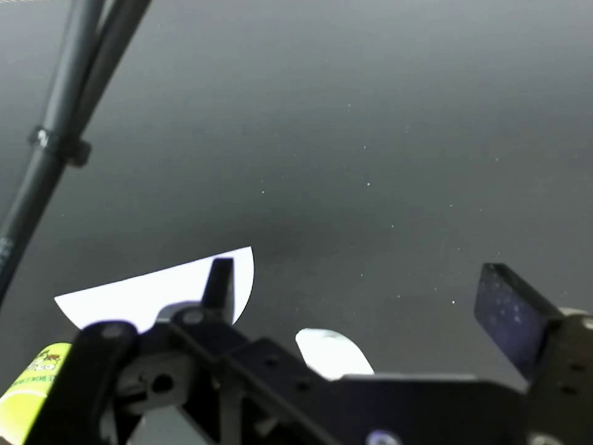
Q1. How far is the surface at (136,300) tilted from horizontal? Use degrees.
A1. 1 deg

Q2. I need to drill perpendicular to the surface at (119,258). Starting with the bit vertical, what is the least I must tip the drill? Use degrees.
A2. 0 deg

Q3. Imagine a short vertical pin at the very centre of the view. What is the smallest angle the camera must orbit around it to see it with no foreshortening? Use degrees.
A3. 71 deg

